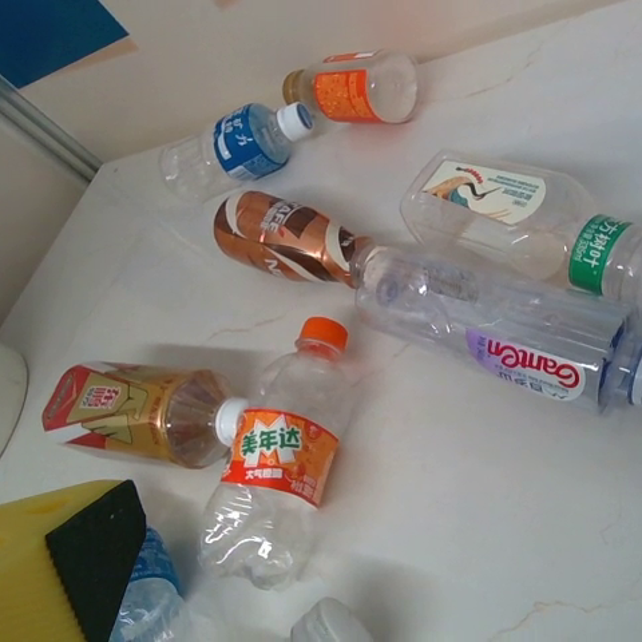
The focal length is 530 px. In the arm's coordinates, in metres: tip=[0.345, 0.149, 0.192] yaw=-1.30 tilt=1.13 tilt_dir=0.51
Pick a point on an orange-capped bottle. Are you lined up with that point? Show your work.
Orange-capped bottle: at (280, 462)
Spot straight below the gripper: (581, 609)
Gap right in the image ≈ -0.131 m
Gap up in the image ≈ 0.070 m
Image right, in the arm's axes = (cos(yaw), sin(yaw)) = (cos(-1.30), sin(-1.30)) = (0.267, -0.964)
Image up, in the arm's axes = (-sin(yaw), cos(yaw)) = (0.964, 0.267)
Move = gap right × image right + gap up × image up = -0.131 × (0.267, -0.964) + 0.070 × (0.964, 0.267) = (0.033, 0.145) m
Goal = tip + move = (0.345, 0.149) + (0.033, 0.145) = (0.378, 0.294) m
Distance to move = √(0.033² + 0.145²) = 0.149 m
Lined up (within 0.02 m)? 0.149 ≥ 0.02, so no
